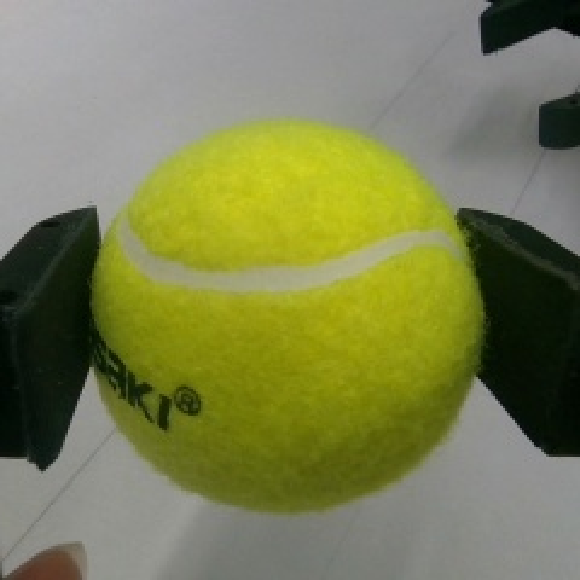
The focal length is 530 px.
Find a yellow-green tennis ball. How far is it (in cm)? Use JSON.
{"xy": [288, 310], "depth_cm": 7.7}
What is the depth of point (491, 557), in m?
0.193
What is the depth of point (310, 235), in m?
0.079
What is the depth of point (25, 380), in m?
0.079
